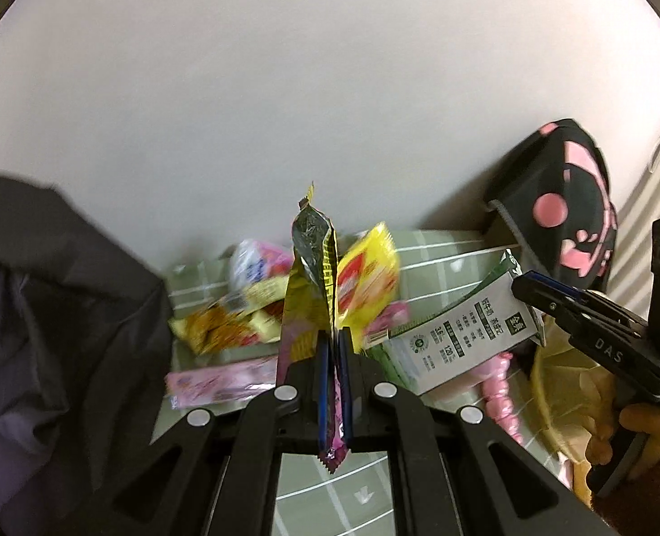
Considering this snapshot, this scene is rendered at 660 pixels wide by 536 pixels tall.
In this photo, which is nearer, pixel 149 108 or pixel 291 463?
pixel 149 108

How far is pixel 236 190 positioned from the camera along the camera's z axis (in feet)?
0.690

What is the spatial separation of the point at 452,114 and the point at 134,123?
269 mm

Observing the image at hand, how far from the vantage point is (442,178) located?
11.19 inches

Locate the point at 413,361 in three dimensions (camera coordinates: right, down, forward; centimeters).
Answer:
(6.2, 6.9, 19.0)

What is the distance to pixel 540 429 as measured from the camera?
242mm

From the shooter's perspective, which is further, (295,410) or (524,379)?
(524,379)

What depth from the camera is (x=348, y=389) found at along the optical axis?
0.252 feet

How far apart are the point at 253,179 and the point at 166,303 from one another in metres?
0.130

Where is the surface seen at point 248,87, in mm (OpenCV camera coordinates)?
(-54, -121, 151)

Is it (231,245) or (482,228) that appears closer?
(231,245)

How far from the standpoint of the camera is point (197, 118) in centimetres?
15.3

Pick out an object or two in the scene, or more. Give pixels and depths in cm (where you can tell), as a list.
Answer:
- long pink wrapper (225, 383): 19.5 cm
- crinkled yellow-and-pink foil snack wrapper (309, 264)
- carton (464, 327): 17.8 cm

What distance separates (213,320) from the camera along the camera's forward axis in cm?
20.1

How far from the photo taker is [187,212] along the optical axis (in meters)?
0.206

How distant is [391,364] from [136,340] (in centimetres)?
21.2

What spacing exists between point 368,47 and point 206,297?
0.252 meters

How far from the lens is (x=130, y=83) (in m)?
0.111
